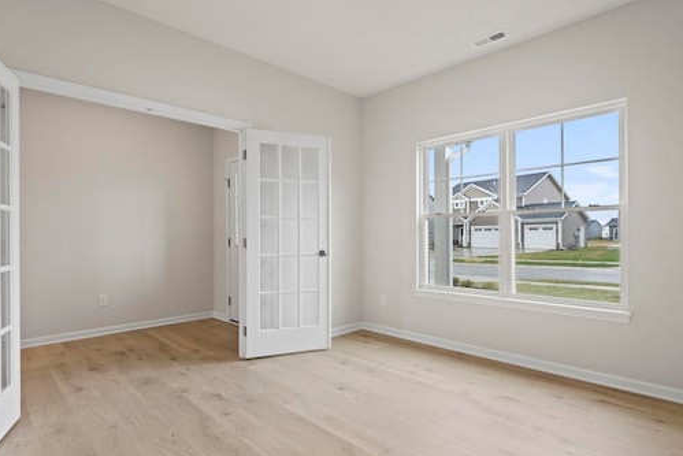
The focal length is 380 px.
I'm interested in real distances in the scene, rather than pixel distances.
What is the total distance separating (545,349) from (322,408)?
1.93 meters

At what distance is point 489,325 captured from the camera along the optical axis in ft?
11.1

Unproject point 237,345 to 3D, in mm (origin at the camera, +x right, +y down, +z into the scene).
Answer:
(-1088, 1268, 4089)

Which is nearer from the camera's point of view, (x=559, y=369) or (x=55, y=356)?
(x=559, y=369)

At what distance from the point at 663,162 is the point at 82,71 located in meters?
4.18

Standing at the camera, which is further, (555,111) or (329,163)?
(329,163)

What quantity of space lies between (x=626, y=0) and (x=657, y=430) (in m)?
2.91

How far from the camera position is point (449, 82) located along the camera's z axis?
381 centimetres

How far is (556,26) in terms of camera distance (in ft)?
9.79

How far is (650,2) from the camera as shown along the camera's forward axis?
2.55 m

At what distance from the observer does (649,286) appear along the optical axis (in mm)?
2479

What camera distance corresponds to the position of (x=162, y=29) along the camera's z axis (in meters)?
3.35

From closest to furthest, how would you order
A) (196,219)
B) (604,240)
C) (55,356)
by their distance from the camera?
1. (604,240)
2. (55,356)
3. (196,219)

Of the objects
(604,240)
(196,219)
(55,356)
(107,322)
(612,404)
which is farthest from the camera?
(196,219)

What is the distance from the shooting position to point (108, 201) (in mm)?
4828

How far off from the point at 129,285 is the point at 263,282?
7.17 ft

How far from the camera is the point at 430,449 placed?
1922 millimetres

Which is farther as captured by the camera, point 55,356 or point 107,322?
point 107,322

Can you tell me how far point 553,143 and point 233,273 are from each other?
4.11 metres

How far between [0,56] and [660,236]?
15.0ft

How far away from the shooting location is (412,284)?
4.10 meters

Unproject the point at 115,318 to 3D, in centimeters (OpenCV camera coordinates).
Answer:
(-268, 110, 477)

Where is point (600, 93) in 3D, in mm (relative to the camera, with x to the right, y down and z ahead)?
(2004, -1032, 2775)
